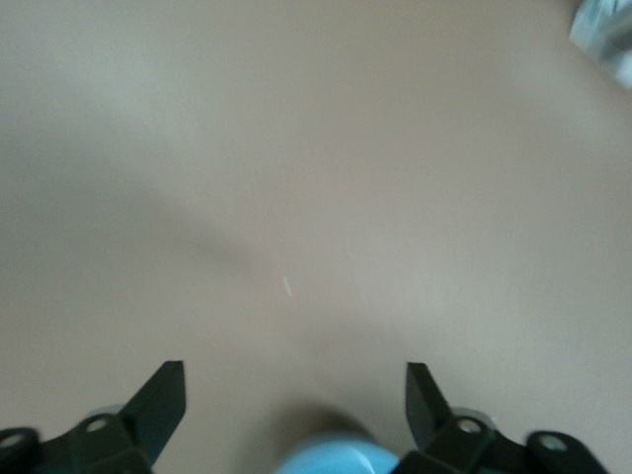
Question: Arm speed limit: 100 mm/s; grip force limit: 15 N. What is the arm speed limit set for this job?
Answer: 100 mm/s

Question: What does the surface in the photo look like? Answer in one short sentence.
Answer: It is a plain, smooth surface in a pale greyish beige.

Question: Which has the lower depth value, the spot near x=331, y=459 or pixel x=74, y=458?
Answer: pixel x=74, y=458

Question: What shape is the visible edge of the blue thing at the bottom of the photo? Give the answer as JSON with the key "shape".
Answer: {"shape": "rounded"}

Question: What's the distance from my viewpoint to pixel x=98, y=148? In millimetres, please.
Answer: 288

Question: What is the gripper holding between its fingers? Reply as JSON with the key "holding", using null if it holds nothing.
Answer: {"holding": null}

